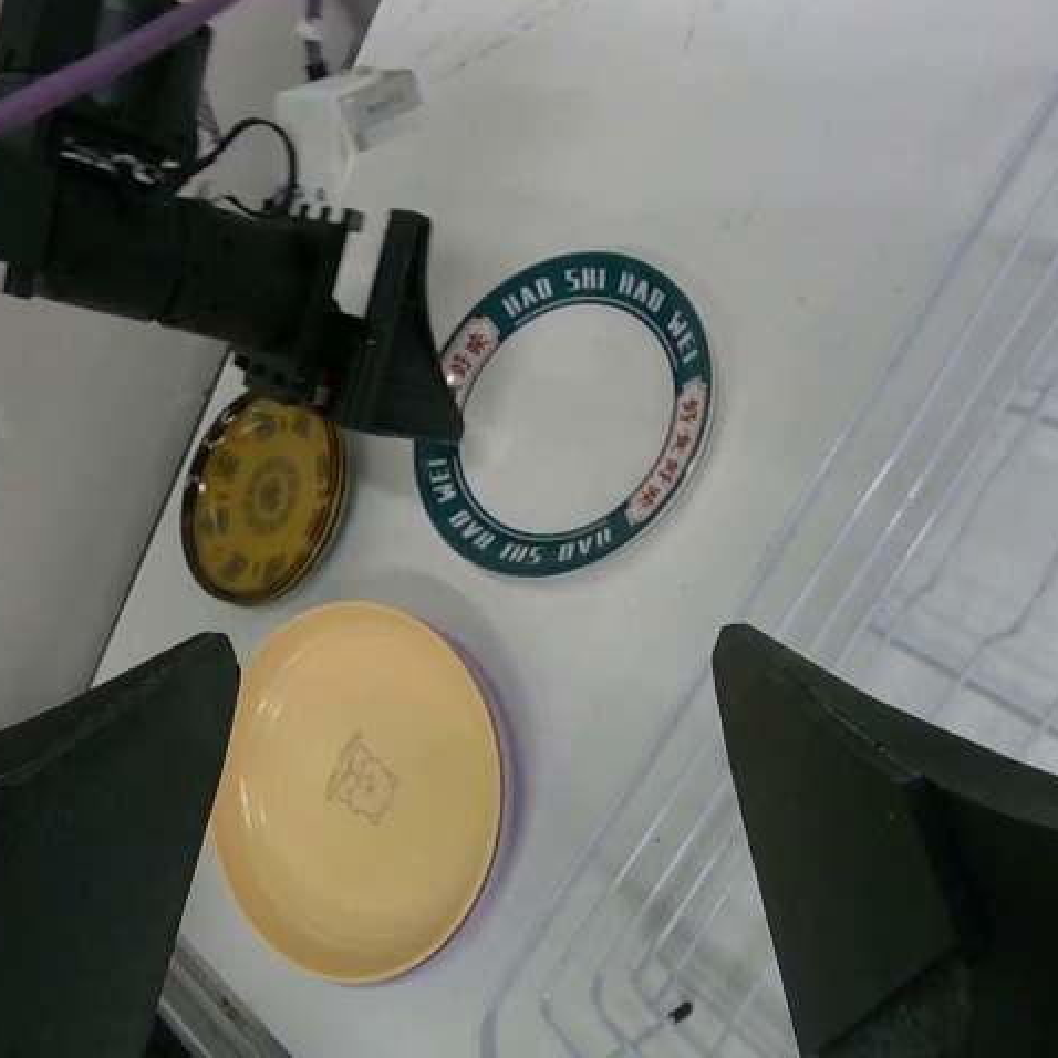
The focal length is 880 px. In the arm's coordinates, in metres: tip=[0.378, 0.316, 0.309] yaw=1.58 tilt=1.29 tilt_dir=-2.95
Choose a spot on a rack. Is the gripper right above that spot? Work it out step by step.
Rack: at (990, 558)
Where the gripper would land: (847, 771)
Offset right in the image ≈ 0.070 m
Offset up in the image ≈ 0.079 m
Image right, in the arm's axes = (cos(yaw), sin(yaw)) = (cos(1.58), sin(1.58)) = (-0.009, 1.000)
Image up, in the arm's axes = (-sin(yaw), cos(yaw)) = (-1.000, -0.009)
Move = offset right * image right + offset up * image up = 0.070 * (-0.009, 1.000) + 0.079 * (-1.000, -0.009) = (-0.080, 0.069) m
Target = tip + move = (0.378, 0.316) + (-0.080, 0.069) = (0.298, 0.385) m
Distance to move = sqrt((-0.080)^2 + 0.069^2) = 0.106 m
Lined up (within 0.02 m)? 0.106 >= 0.02, so no
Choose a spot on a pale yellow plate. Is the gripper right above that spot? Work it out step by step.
Pale yellow plate: at (359, 804)
Where the gripper would land: (847, 771)
Offset right in the image ≈ -0.266 m
Offset up in the image ≈ -0.001 m
Image right, in the arm's axes = (cos(yaw), sin(yaw)) = (cos(1.58), sin(1.58)) = (-0.009, 1.000)
Image up, in the arm's axes = (-sin(yaw), cos(yaw)) = (-1.000, -0.009)
Move = offset right * image right + offset up * image up = -0.266 * (-0.009, 1.000) + (-0.001) * (-1.000, -0.009) = (0.003, -0.266) m
Target = tip + move = (0.378, 0.316) + (0.003, -0.266) = (0.381, 0.050) m
Distance to move = sqrt(0.003^2 + (-0.266)^2) = 0.266 m
Lined up (within 0.02 m)? 0.266 >= 0.02, so no
